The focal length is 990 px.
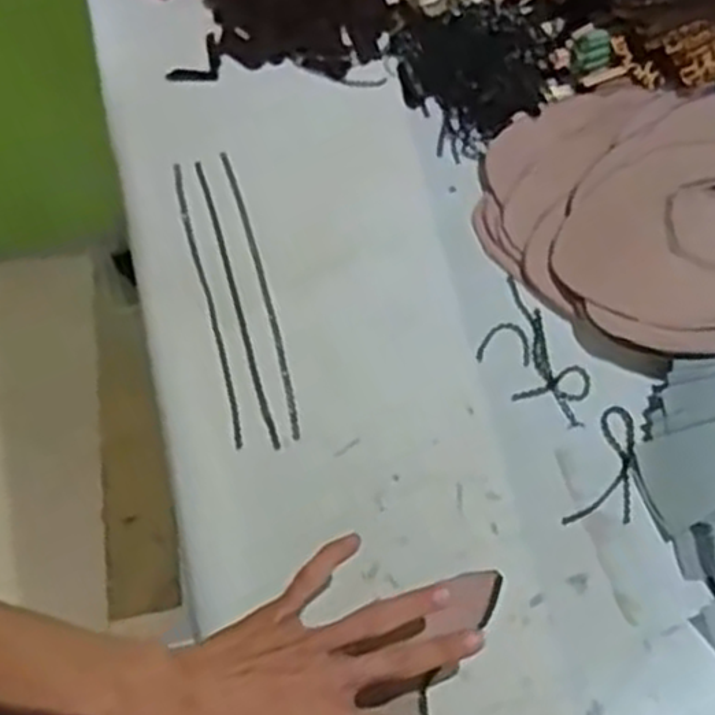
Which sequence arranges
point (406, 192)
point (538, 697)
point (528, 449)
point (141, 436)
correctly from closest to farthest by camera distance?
point (538, 697) → point (528, 449) → point (406, 192) → point (141, 436)

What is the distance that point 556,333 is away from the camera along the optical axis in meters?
0.70

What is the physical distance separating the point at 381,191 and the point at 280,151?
88 mm

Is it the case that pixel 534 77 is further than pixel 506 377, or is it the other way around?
pixel 534 77

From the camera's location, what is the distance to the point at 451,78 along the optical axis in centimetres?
78.1

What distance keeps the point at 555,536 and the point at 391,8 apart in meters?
0.45

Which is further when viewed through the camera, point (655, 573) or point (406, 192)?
point (406, 192)

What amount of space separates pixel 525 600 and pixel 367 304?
236 millimetres

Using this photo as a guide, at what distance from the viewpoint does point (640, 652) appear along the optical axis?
61.1 centimetres

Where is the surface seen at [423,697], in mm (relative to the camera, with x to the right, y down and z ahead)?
(42, 208, 613)

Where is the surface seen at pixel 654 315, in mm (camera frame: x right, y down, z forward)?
(205, -29, 668)

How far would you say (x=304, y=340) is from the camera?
715 millimetres

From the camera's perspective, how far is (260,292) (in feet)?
2.40

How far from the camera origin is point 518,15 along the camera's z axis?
792mm

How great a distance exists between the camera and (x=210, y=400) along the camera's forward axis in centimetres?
69.1

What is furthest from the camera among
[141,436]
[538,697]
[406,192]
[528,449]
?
[141,436]

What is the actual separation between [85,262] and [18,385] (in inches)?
8.87

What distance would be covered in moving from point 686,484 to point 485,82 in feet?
1.15

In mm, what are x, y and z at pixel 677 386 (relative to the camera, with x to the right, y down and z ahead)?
(214, 20, 647)

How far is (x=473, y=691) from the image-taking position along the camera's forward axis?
61.3cm

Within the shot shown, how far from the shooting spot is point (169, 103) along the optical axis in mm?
799

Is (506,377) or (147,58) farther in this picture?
(147,58)

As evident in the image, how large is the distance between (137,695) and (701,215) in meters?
0.48
